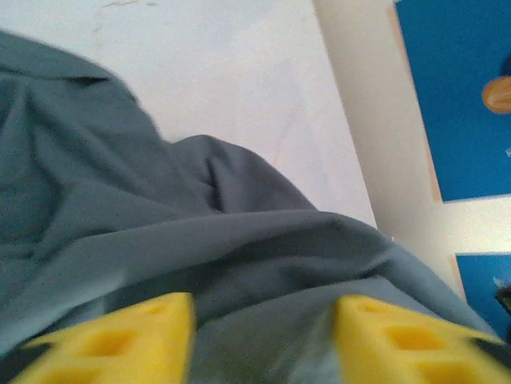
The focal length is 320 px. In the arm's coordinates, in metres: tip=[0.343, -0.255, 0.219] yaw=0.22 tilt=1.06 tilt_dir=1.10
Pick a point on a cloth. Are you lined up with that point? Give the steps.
Cloth: pixel (121, 216)
Spot straight below the gripper: (50, 295)
Error right in the picture ≈ 0.022 m
Error up in the picture ≈ 0.053 m
Picture right, in the arm's axes = (cos(yaw), sin(yaw)) = (cos(0.22), sin(0.22)) = (0.976, 0.218)
Picture up, in the arm's axes = (-sin(yaw), cos(yaw)) = (-0.218, 0.976)
Move = error right · picture right + error up · picture up = 0.022 · (0.976, 0.218) + 0.053 · (-0.218, 0.976) = (0.010, 0.057) m
New position = tip + move = (0.343, -0.255) + (0.010, 0.057) = (0.353, -0.198) m
Distance to move = √(0.010² + 0.057²) = 0.058 m
Lined up (within 0.02 m)? 0.058 ≥ 0.02, so no
